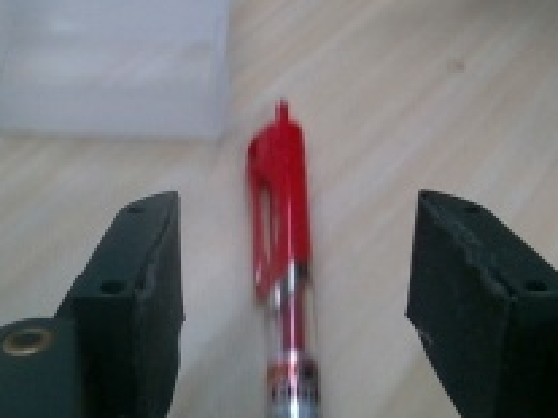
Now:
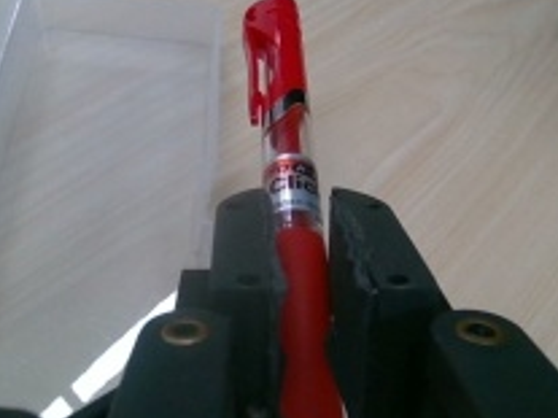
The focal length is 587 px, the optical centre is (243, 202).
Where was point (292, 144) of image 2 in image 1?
moved
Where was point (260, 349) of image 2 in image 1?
on the gripper
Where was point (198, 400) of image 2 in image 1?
on the gripper
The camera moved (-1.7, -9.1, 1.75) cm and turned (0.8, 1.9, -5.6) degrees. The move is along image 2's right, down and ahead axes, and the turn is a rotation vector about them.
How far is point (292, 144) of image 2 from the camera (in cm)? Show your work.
Match in image 1: it moved, so can't triangulate
Depth: about 11.7 cm
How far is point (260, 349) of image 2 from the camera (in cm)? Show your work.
Match in image 1: it moves with the camera, so can't triangulate
Depth: about 8.1 cm
